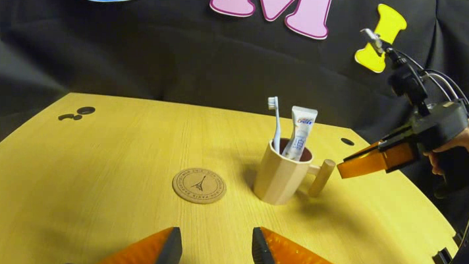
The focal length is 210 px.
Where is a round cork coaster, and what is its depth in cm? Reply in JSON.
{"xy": [199, 187], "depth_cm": 33.6}
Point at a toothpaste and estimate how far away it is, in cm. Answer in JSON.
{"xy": [302, 113], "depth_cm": 30.6}
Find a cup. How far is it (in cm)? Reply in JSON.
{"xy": [282, 173], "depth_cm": 30.5}
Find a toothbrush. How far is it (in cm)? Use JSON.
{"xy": [276, 141], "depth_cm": 33.5}
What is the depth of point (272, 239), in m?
0.12
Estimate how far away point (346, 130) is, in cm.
73.1
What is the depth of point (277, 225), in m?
0.29
